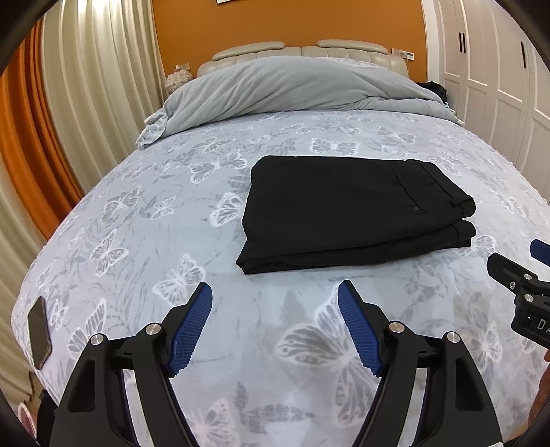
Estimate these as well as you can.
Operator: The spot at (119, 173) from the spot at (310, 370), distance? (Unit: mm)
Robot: 813
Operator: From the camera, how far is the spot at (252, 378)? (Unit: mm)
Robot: 154
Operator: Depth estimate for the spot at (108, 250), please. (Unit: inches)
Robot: 11.8
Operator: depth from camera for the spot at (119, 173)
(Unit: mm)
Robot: 598
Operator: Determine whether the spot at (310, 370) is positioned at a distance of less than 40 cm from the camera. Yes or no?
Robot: yes
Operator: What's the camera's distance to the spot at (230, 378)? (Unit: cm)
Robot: 15.4
